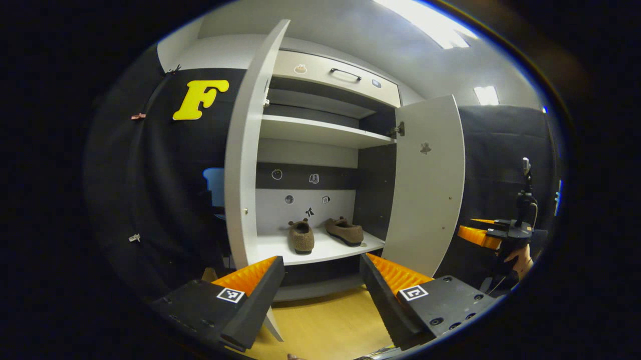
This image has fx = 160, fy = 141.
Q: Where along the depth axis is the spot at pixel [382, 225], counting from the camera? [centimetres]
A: 57.5 centimetres
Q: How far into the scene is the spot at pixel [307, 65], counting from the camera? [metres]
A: 0.397 metres
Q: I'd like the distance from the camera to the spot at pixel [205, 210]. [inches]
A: 28.2 inches
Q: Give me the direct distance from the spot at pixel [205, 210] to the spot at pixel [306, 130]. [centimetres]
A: 73.5 centimetres
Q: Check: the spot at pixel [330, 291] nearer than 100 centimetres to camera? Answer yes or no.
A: yes
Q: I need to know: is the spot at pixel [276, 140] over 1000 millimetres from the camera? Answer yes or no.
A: no
